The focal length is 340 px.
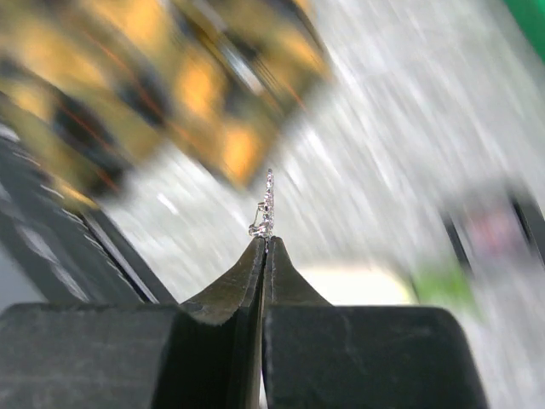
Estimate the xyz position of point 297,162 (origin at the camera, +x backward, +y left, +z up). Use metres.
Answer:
(-0.350, -0.019, 0.042)

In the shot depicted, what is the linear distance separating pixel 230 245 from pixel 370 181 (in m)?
0.169

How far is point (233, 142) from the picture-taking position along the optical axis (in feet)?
1.042

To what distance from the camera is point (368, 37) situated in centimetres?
31.8

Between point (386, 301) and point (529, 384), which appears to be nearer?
point (386, 301)

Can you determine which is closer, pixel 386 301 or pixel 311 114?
pixel 386 301

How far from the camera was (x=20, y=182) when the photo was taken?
41.3 centimetres

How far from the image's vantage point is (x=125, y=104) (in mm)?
314

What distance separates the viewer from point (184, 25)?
0.987 feet

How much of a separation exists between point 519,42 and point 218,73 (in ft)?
0.901

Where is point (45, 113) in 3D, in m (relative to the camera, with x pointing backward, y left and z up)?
(-0.322, 0.227, 0.086)

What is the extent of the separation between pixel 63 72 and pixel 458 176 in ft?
1.273

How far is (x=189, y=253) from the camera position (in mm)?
390

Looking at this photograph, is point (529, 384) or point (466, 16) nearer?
point (466, 16)

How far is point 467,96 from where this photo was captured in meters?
0.312

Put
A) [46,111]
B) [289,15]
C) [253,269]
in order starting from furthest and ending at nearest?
[46,111] > [289,15] > [253,269]

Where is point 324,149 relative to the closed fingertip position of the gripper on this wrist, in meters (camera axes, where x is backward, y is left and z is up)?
(-0.194, -0.051, 0.073)

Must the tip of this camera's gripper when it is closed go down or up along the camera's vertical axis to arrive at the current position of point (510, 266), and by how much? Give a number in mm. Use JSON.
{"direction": "down", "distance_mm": 44}

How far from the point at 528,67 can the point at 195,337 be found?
0.376m

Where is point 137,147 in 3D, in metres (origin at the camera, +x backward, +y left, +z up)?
(-0.352, 0.149, 0.058)

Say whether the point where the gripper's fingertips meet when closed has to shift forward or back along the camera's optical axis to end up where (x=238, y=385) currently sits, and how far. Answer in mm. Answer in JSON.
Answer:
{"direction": "back", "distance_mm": 83}

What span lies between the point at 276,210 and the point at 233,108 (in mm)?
115

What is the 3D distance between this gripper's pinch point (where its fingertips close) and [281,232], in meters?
0.217

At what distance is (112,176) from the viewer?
14.75 inches

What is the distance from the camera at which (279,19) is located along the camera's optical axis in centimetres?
28.9

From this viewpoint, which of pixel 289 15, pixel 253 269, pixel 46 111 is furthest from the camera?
pixel 46 111

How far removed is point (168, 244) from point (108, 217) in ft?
0.268
